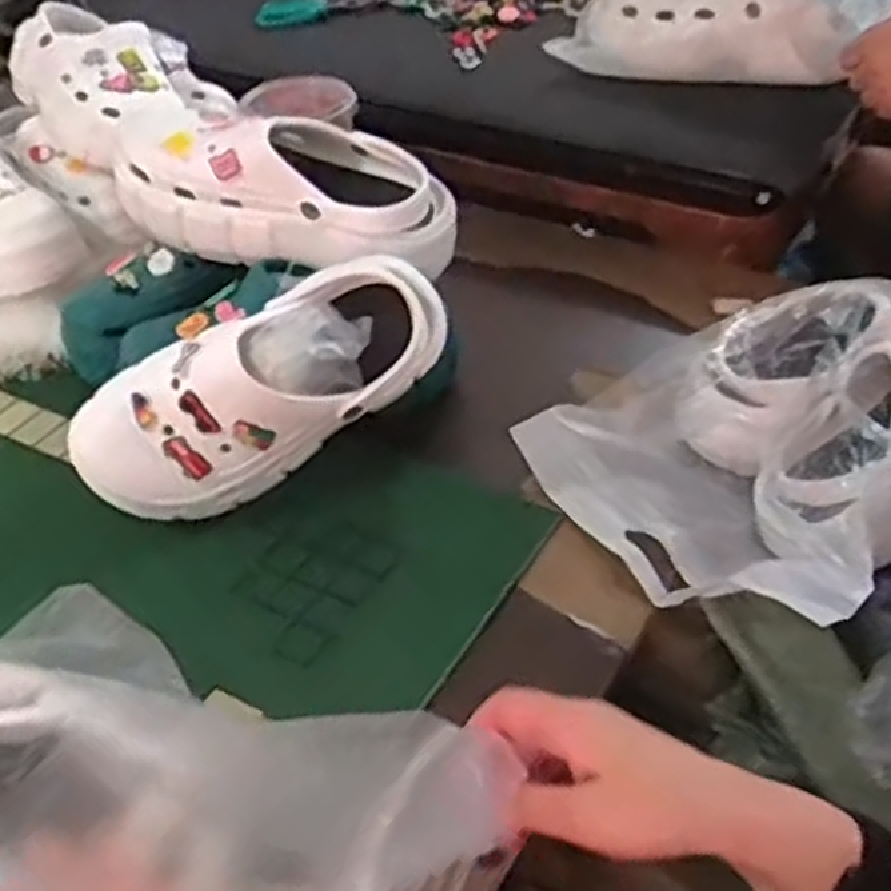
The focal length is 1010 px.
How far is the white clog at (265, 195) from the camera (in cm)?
79.6
